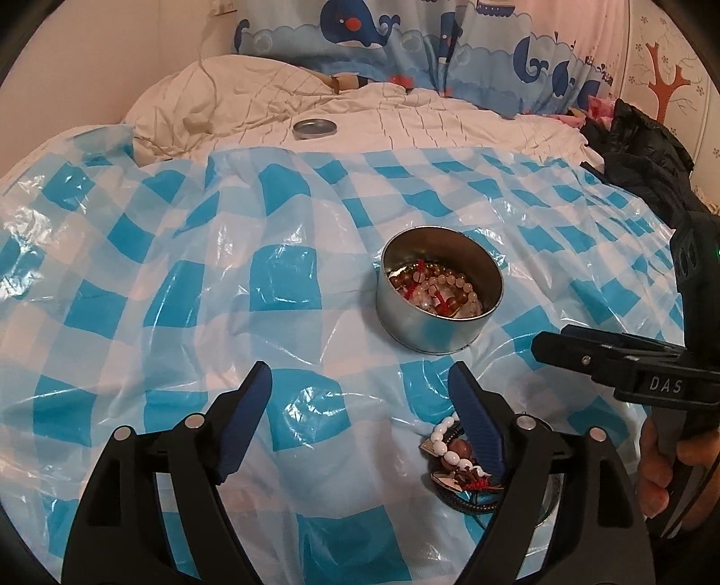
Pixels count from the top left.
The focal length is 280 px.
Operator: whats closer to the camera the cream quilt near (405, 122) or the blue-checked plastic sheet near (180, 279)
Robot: blue-checked plastic sheet
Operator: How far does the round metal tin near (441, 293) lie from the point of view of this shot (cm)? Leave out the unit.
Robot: 23
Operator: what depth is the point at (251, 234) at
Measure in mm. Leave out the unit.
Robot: 229
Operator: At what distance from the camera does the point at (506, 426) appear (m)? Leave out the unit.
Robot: 0.07
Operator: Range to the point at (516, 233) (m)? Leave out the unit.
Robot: 0.28
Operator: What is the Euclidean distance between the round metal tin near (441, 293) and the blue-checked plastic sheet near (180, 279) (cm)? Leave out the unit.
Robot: 22
